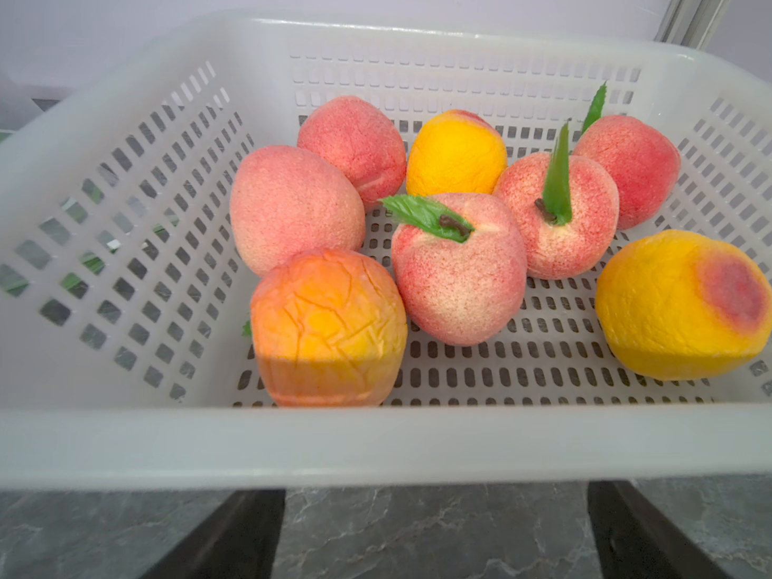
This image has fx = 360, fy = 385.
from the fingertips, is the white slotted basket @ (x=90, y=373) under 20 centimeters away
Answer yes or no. Yes
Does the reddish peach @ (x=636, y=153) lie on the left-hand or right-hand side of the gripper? Right
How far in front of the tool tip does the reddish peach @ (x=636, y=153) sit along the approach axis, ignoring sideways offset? 17.1 centimeters
